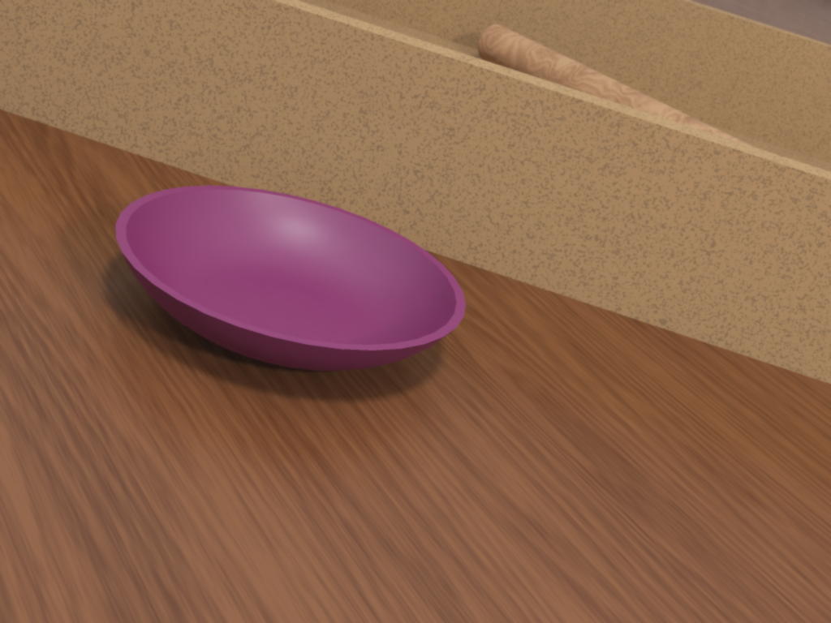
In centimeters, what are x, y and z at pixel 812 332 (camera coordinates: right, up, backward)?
(15.1, -0.8, -45.2)

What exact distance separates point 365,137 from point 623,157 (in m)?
0.10

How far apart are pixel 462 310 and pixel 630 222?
11.0 centimetres

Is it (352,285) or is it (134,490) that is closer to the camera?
(134,490)

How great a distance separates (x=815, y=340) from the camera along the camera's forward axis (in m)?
0.45

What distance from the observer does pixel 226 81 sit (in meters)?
0.46

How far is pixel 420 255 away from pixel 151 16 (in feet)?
0.48

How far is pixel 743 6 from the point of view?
1540mm

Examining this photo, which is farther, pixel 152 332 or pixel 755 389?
pixel 755 389

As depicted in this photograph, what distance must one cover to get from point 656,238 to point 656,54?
387 millimetres

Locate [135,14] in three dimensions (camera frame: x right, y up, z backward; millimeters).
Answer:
(-107, 113, -451)

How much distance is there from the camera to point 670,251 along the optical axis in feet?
1.48

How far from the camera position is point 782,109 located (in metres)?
0.80

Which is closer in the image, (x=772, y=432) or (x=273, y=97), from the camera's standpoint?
(x=772, y=432)

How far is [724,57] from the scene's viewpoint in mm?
793

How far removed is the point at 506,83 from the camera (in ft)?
1.43

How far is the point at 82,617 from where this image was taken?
23.8cm
